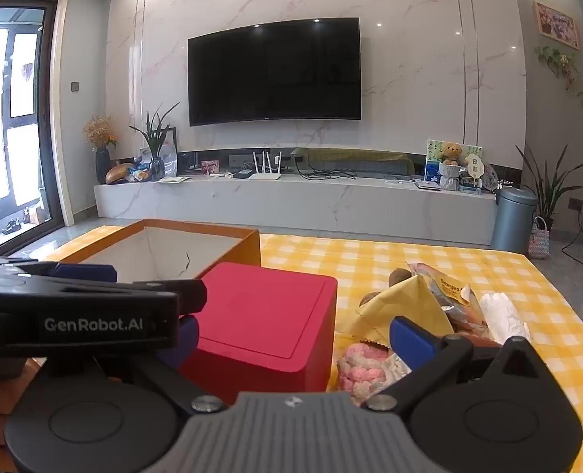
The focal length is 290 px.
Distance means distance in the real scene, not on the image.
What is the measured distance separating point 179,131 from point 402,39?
66.50 inches

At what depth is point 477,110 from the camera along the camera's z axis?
4.869 feet

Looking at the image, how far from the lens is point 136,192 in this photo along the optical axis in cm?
203.7

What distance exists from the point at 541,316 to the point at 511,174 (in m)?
1.722

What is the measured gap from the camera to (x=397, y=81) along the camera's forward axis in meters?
1.566

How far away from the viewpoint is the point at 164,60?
1852 mm

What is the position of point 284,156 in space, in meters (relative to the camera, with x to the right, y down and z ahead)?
(-0.046, -0.529, 1.930)

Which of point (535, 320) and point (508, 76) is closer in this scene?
point (535, 320)

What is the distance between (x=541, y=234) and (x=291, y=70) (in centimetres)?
180.0

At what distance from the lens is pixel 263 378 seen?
159 millimetres

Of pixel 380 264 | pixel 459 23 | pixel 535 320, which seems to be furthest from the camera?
pixel 459 23

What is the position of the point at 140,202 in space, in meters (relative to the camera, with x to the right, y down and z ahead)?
(-1.145, -0.265, 2.057)

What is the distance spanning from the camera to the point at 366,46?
153.2 centimetres

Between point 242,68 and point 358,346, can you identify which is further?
point 242,68

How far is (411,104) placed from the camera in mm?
1597

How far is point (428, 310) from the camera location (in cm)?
27.3

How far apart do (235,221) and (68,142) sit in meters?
1.708

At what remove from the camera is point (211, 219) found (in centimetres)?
194.4

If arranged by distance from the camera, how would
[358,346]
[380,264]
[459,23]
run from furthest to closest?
1. [459,23]
2. [380,264]
3. [358,346]

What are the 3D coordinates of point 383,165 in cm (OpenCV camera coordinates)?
(58.4, -45.6, 179.9)

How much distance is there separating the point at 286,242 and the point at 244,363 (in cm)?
45.6

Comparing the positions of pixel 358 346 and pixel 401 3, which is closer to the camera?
pixel 358 346

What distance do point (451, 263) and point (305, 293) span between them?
400 millimetres
